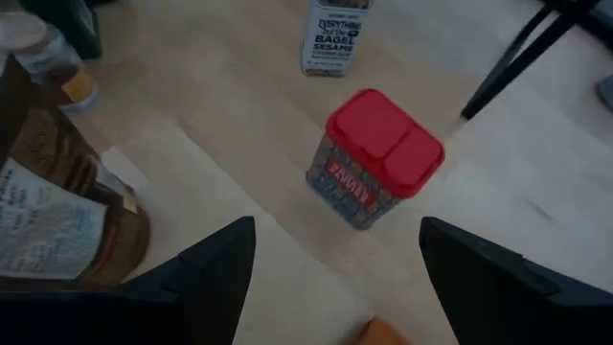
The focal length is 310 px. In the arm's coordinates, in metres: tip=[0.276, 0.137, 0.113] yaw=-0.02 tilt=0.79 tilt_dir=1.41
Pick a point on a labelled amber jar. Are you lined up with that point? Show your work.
Labelled amber jar: at (57, 211)
Where the gripper would land, going straight down: (300, 270)
Error right in the image ≈ -0.116 m
Error up in the image ≈ 0.013 m
Image right, in the arm's axes = (cos(yaw), sin(yaw)) = (cos(-0.02), sin(-0.02)) = (1.000, -0.020)
Image up, in the arm's axes = (-sin(yaw), cos(yaw)) = (0.020, 1.000)
Move = error right · image right + error up · image up = -0.116 · (1.000, -0.020) + 0.013 · (0.020, 1.000) = (-0.116, 0.015) m
New position = tip + move = (0.276, 0.137) + (-0.116, 0.015) = (0.160, 0.152) m
Distance to move = √((-0.116)² + 0.015²) = 0.117 m
Lined up (within 0.02 m)? 0.117 ≥ 0.02, so no
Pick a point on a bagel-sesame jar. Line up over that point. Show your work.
Bagel-sesame jar: at (329, 35)
Where the gripper would land, going straight down: (300, 270)
Error right in the image ≈ 0.017 m
Error up in the image ≈ 0.181 m
Image right, in the arm's axes = (cos(yaw), sin(yaw)) = (cos(-0.02), sin(-0.02)) = (1.000, -0.020)
Image up, in the arm's axes = (-sin(yaw), cos(yaw)) = (0.020, 1.000)
Move = error right · image right + error up · image up = 0.017 · (1.000, -0.020) + 0.181 · (0.020, 1.000) = (0.021, 0.181) m
New position = tip + move = (0.276, 0.137) + (0.021, 0.181) = (0.297, 0.318) m
Distance to move = √(0.021² + 0.181²) = 0.182 m
Lined up before moving (within 0.02 m)? 0.182 ≥ 0.02, so no
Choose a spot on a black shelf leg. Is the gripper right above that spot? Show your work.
Black shelf leg: at (525, 56)
Where the gripper would land, going straight down: (300, 270)
Error right in the image ≈ 0.158 m
Error up in the image ≈ 0.146 m
Image right, in the arm's axes = (cos(yaw), sin(yaw)) = (cos(-0.02), sin(-0.02)) = (1.000, -0.020)
Image up, in the arm's axes = (-sin(yaw), cos(yaw)) = (0.020, 1.000)
Move = error right · image right + error up · image up = 0.158 · (1.000, -0.020) + 0.146 · (0.020, 1.000) = (0.161, 0.143) m
New position = tip + move = (0.276, 0.137) + (0.161, 0.143) = (0.437, 0.280) m
Distance to move = √(0.161² + 0.143²) = 0.215 m
Lined up (within 0.02 m)? 0.215 ≥ 0.02, so no
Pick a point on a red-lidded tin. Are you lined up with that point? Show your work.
Red-lidded tin: at (376, 157)
Where the gripper would land, going straight down: (300, 270)
Error right in the image ≈ 0.034 m
Error up in the image ≈ 0.052 m
Image right, in the arm's axes = (cos(yaw), sin(yaw)) = (cos(-0.02), sin(-0.02)) = (1.000, -0.020)
Image up, in the arm's axes = (-sin(yaw), cos(yaw)) = (0.020, 1.000)
Move = error right · image right + error up · image up = 0.034 · (1.000, -0.020) + 0.052 · (0.020, 1.000) = (0.035, 0.051) m
New position = tip + move = (0.276, 0.137) + (0.035, 0.051) = (0.311, 0.188) m
Distance to move = √(0.035² + 0.051²) = 0.062 m
Lined up (within 0.02 m)? 0.062 ≥ 0.02, so no
